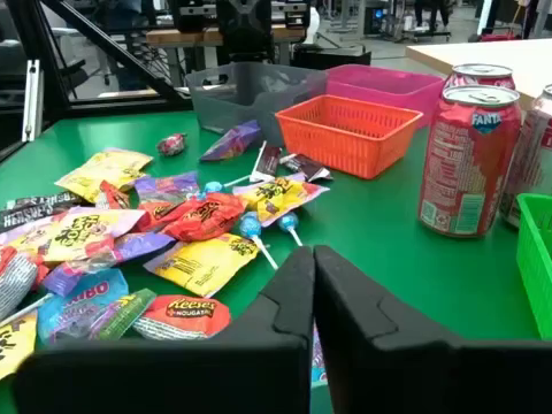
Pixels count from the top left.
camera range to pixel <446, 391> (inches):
1.5
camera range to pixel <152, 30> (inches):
82.8
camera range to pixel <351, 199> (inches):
15.6
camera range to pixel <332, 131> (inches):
16.1
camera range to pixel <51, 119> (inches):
27.6
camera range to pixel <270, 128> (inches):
20.1
